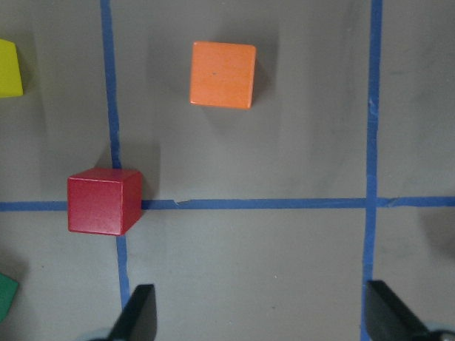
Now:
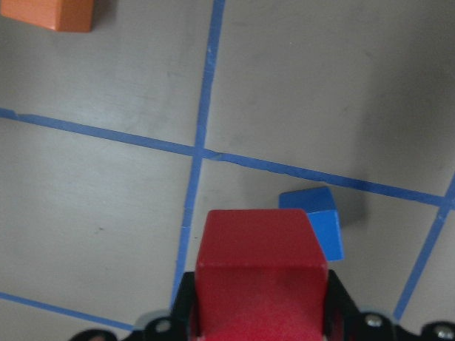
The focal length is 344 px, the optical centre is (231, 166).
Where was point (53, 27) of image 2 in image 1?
[246, 105]
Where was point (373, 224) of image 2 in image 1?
out of view
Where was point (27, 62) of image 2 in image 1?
[188, 149]
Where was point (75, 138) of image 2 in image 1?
[239, 215]
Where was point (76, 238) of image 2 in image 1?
[244, 325]
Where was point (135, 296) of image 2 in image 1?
out of view
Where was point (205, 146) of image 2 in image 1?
[377, 195]
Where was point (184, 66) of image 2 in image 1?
[348, 121]
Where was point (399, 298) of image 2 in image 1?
out of view
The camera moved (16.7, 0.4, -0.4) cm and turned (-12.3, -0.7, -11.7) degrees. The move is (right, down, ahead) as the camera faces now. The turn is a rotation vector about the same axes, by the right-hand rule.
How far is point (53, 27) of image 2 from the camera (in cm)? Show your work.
Match in image 1: (246, 105)
Lens distortion: small
Without the rotation = (246, 105) rotated by (12.3, 0.7, 11.7) degrees = (272, 30)
Disparity in x = 272 − 53 = 219 px
Pixels from centre = 272 − 231 = 41 px
Depth = (focal length × move right − pixels from centre × move ahead) / disparity = (344 × 16.7 − 41 × (-0.4)) / 219 = (5744.8 − (-16.4)) / 219 = 5761.2 / 219 = 26.3 cm
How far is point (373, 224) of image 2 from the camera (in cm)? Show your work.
Match in image 1: out of view, so can't triangulate
Estimated depth ≈ 33.3 cm
